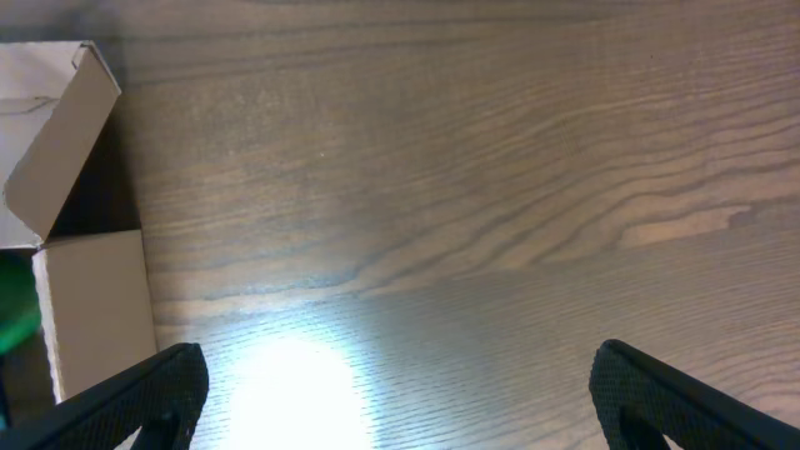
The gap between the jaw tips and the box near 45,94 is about 14 inches.
